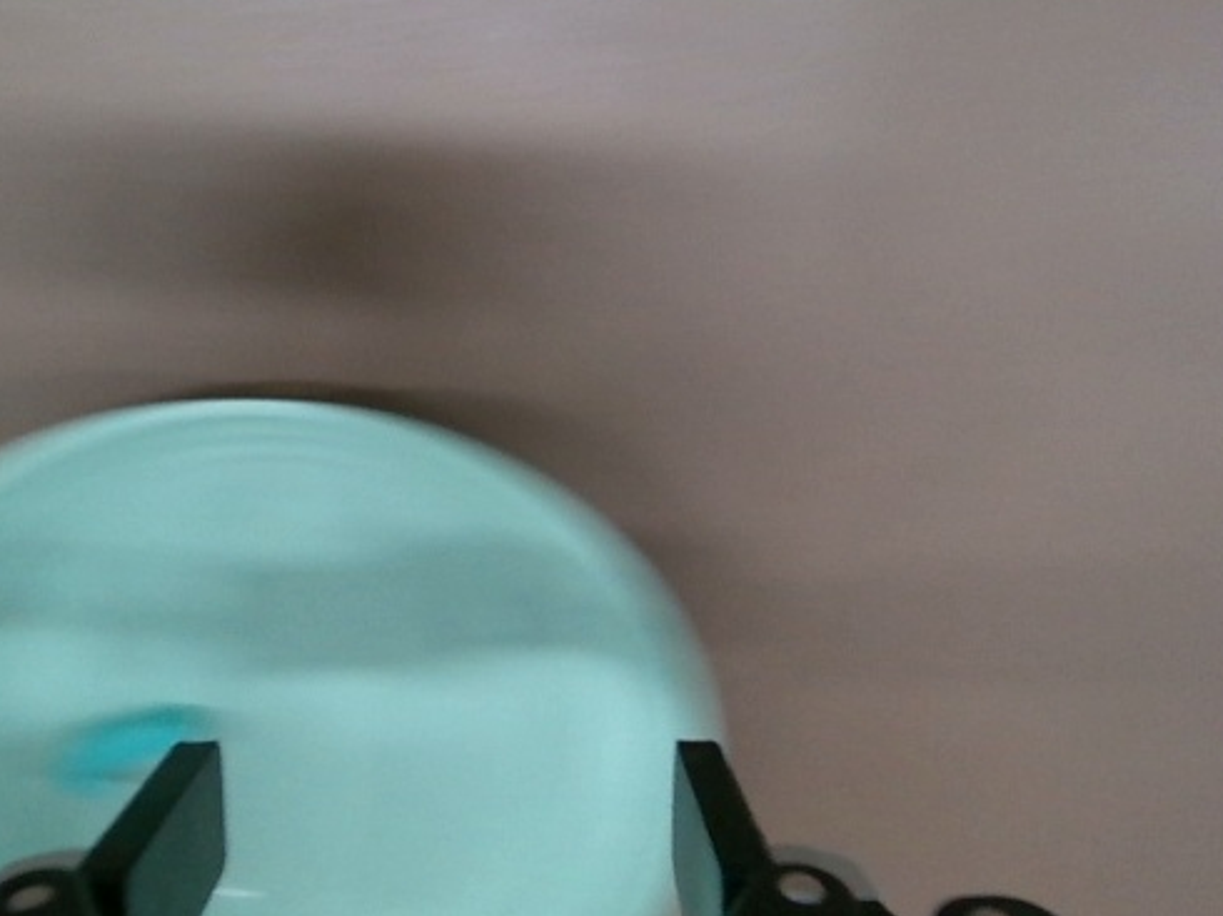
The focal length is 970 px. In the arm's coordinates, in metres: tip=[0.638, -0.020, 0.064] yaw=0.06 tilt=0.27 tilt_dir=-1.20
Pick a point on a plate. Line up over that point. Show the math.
Plate: pixel (330, 552)
Spot straight below the gripper: (440, 585)
Error right in the image ≈ -0.024 m
Error up in the image ≈ 0.010 m
Image right, in the arm's axes = (cos(yaw), sin(yaw)) = (cos(0.06), sin(0.06)) = (0.998, 0.060)
Image up, in the arm's axes = (-sin(yaw), cos(yaw)) = (-0.060, 0.998)
Move = error right × image right + error up × image up = -0.024 × (0.998, 0.060) + 0.010 × (-0.060, 0.998) = (-0.025, 0.009) m
Goal = tip + move = (0.638, -0.020) + (-0.025, 0.009) = (0.613, -0.011) m
Length of the move = √((-0.025)² + 0.009²) = 0.027 m
Already lined up (within 0.02 m)? 0.027 ≥ 0.02, so no
